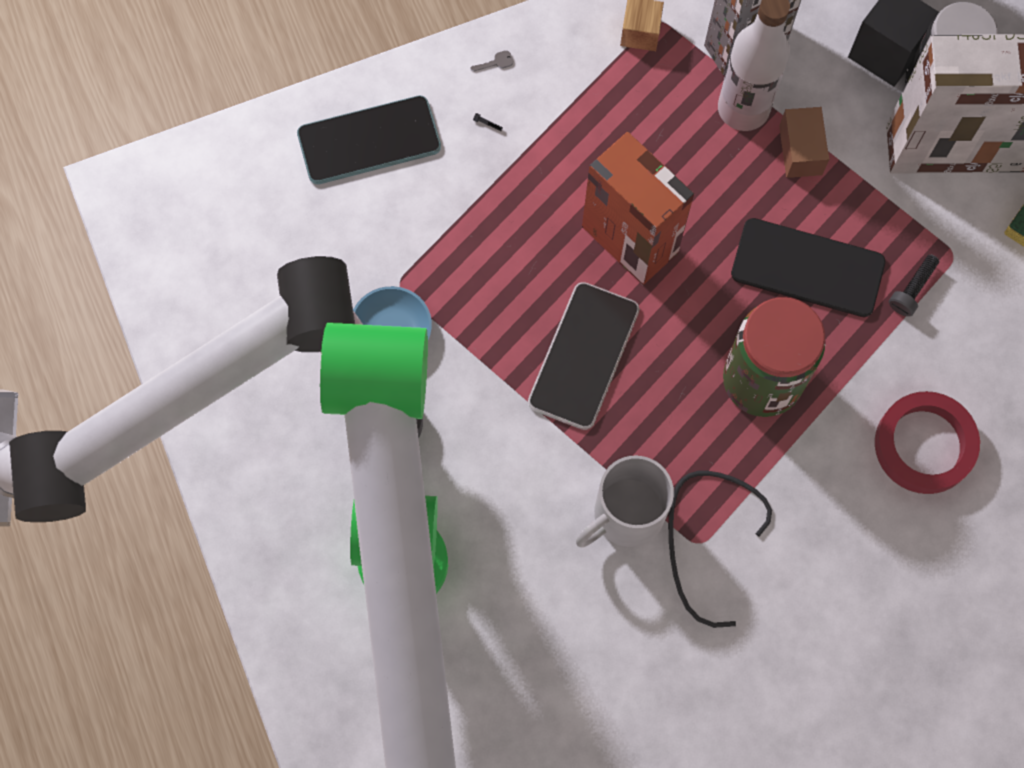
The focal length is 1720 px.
Going straight from the block seen at (804, 142) to the box seen at (891, 37) covers 0.15m.
Judging by eye, the block seen at (804, 142) is 1.91m from the camera.
The phone seen at (583, 356) sits 1.87m from the camera.
